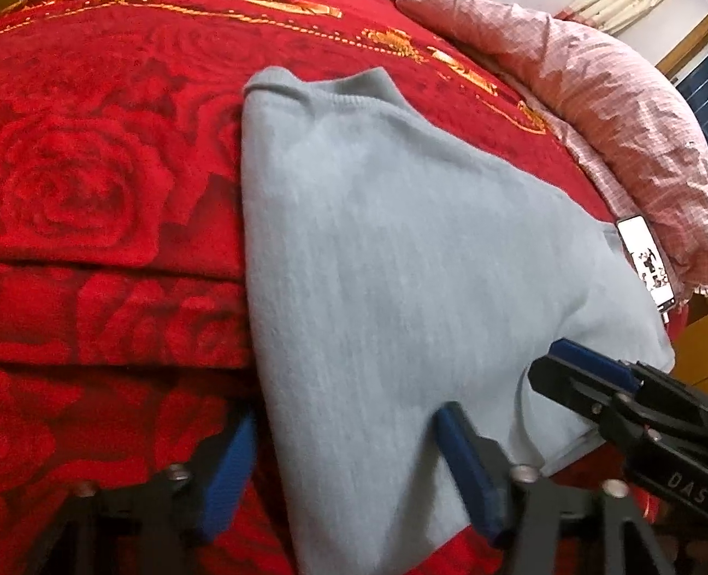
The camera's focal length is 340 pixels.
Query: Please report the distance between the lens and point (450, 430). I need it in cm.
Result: 9 cm
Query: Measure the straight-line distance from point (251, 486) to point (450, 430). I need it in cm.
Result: 6 cm
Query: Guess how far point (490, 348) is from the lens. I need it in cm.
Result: 12 cm
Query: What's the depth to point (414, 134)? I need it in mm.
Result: 138 mm
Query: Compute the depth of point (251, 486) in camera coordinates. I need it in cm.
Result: 8 cm
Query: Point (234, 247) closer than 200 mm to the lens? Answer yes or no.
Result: Yes
